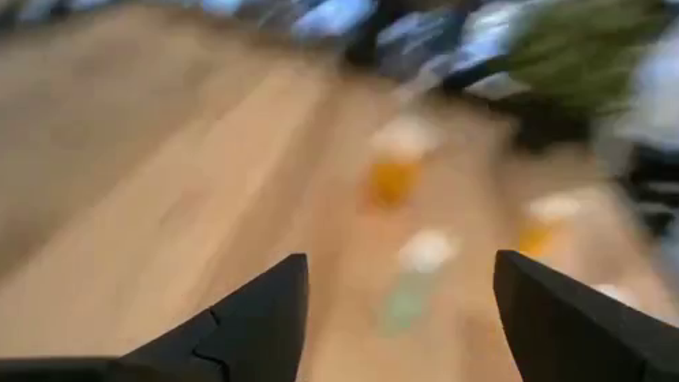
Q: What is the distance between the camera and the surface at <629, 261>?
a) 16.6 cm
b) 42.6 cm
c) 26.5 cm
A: b
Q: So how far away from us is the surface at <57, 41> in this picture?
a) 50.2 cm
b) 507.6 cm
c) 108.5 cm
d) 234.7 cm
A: a
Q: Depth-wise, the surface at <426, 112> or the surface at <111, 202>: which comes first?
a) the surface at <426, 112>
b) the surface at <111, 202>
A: b
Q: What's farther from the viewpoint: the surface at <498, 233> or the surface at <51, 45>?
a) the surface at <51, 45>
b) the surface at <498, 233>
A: a
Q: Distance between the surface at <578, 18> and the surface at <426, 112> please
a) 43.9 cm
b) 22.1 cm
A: b
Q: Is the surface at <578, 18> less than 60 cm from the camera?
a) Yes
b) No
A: a
